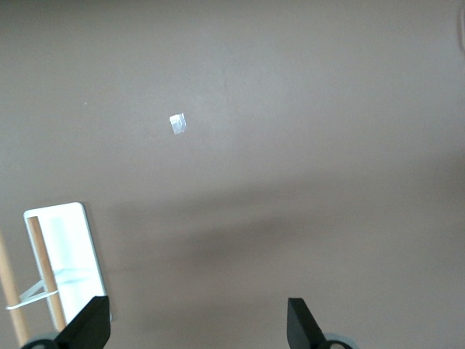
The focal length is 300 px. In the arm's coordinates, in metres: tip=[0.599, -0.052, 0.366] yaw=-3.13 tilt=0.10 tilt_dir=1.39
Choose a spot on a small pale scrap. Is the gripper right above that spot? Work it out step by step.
Small pale scrap: pixel (179, 124)
Spot straight below the gripper: (216, 186)
Error right in the image ≈ -0.062 m
Error up in the image ≈ 0.107 m
Image right, in the arm's axes = (cos(yaw), sin(yaw)) = (cos(-3.13), sin(-3.13)) = (-1.000, -0.012)
Image up, in the arm's axes = (-sin(yaw), cos(yaw)) = (0.012, -1.000)
Move = error right × image right + error up × image up = -0.062 × (-1.000, -0.012) + 0.107 × (0.012, -1.000) = (0.063, -0.106) m
New position = tip + move = (0.599, -0.052) + (0.063, -0.106) = (0.662, -0.158) m
Distance to move = √(0.063² + (-0.106)²) = 0.123 m
Lined up (within 0.02 m)? 0.123 ≥ 0.02, so no
